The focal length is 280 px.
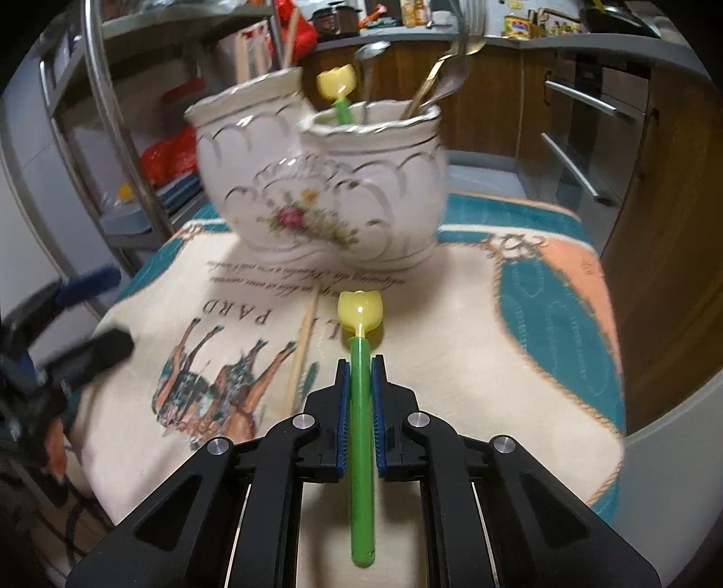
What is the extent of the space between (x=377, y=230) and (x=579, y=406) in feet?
0.48

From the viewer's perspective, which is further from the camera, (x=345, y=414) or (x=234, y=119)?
(x=234, y=119)

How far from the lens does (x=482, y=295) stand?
16.1 centimetres

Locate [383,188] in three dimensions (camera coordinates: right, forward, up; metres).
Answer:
(0.011, 0.131, 0.055)

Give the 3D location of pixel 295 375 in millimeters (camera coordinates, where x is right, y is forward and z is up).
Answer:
(-35, 143, -41)

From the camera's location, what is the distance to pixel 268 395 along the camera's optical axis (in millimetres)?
136

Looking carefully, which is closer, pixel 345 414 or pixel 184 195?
pixel 345 414

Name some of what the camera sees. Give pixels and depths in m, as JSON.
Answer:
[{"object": "thin wooden chopstick", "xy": [304, 348], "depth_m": 0.153}, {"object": "joined cream holder", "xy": [316, 195], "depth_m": 0.148}]

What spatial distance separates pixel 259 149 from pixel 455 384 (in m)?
0.17

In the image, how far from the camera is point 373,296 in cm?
14.9

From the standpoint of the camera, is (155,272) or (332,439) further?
(155,272)

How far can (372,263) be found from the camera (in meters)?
0.18

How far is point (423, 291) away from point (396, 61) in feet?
4.86

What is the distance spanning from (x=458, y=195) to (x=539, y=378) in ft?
0.59

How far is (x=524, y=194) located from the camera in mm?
1149

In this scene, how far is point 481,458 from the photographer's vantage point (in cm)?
6.7

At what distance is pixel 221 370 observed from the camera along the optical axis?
0.489 feet

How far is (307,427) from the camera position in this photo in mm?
75
